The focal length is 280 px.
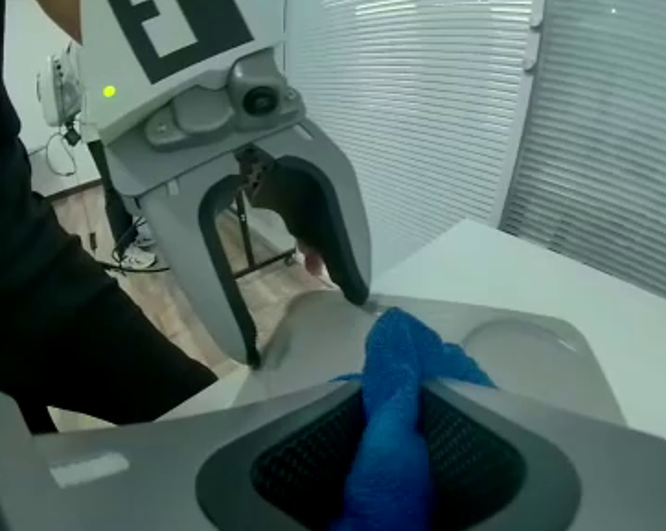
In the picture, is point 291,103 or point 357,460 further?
point 291,103

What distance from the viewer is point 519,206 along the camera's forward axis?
62.0 centimetres

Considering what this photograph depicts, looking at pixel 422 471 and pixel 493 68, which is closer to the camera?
pixel 422 471

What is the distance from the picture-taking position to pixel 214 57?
96 millimetres

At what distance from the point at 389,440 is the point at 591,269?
1.428ft

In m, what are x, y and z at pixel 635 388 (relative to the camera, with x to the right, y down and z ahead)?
(0.278, 0.129, 0.156)

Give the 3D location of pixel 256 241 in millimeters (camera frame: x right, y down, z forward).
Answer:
(-512, -156, 1883)

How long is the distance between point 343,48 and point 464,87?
497 mm

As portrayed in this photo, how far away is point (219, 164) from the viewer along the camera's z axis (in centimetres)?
12.7

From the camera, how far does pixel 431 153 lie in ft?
2.473

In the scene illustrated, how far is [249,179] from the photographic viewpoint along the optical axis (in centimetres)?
15.9

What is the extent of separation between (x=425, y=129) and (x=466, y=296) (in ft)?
2.076

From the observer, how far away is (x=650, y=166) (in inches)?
12.90

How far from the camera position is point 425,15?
0.571 meters

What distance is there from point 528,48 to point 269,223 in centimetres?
162.2

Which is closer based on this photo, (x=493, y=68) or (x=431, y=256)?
(x=431, y=256)

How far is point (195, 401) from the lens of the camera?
0.216 m
